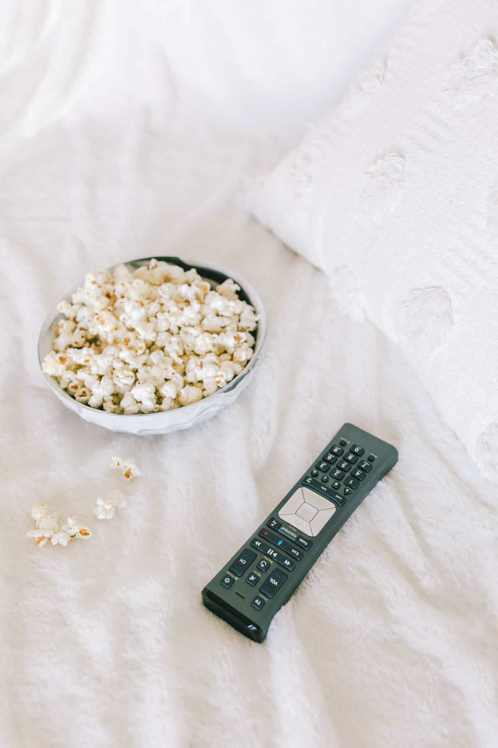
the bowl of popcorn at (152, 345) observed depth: 80.3 cm.
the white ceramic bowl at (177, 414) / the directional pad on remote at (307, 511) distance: 13.1 cm.
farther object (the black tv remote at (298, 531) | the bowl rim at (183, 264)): The bowl rim.
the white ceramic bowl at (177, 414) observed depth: 75.1 cm.
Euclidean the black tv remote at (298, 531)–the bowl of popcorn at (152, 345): 21.1 cm.
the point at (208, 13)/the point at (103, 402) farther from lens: The point at (208, 13).
